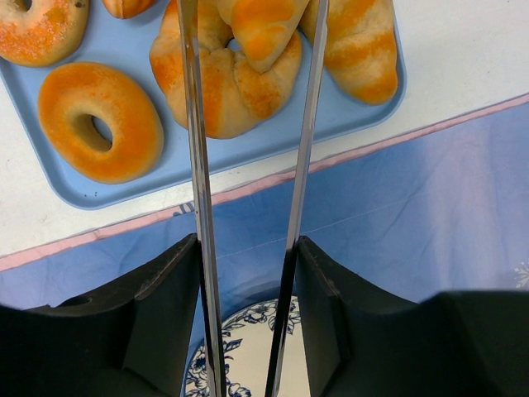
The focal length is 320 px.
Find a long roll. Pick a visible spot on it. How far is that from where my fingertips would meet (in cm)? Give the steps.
Where the fingertips would meet: pixel (249, 240), depth ≈ 14.9 cm
Long roll: pixel (359, 45), depth ≈ 22.5 cm
Forward = object depth − fingertip depth = 22.5 − 14.9 = 7.6 cm
Right of the fingertips ≈ 7.5 cm
Down from the fingertips ≈ -12.7 cm
Total distance = √(forward² + right² + down²) = √(7.6² + 7.5² + (-12.7)²) = 16.6 cm
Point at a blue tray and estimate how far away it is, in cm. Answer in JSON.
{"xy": [74, 186], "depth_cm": 28.2}
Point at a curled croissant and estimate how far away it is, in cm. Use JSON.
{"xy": [223, 95], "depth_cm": 21.7}
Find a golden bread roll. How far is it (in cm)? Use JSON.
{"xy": [260, 29], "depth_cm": 19.5}
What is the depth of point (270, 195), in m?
0.28
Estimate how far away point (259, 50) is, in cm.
20.0
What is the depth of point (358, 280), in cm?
9.1
